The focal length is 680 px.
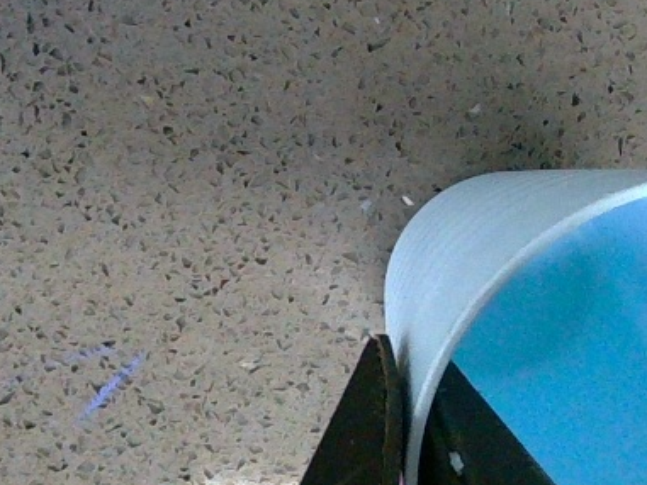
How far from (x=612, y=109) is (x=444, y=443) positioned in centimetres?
12.4

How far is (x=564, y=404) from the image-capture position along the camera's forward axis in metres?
0.15

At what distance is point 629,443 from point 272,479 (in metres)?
0.08

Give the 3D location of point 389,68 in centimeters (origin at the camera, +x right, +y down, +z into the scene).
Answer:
(1.6, -4.2, 16.3)

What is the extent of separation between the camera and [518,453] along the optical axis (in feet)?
0.24

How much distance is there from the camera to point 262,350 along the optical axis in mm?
167

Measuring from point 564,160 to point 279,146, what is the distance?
0.07m

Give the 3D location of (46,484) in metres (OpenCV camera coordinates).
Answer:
(-0.066, 0.058, 0.165)

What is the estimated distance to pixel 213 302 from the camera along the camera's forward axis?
6.46 inches

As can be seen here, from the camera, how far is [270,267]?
16.5 cm

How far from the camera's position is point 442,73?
16.5cm

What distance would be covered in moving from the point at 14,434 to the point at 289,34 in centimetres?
11.5

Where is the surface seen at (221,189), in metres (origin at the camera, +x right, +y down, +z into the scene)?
(-0.024, -0.013, 0.161)

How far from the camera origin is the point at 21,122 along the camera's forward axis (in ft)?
0.51

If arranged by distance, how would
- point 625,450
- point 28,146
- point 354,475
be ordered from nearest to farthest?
point 354,475 → point 625,450 → point 28,146

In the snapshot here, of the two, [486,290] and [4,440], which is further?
[4,440]

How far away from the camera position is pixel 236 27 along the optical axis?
15.8 centimetres

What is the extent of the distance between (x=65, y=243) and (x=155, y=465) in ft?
0.19

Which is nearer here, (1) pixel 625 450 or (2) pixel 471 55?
(1) pixel 625 450

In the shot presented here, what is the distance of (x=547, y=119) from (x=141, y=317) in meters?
0.11

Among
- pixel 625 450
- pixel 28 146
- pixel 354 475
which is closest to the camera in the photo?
pixel 354 475

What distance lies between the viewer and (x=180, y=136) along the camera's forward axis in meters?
0.16

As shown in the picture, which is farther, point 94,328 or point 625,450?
point 94,328
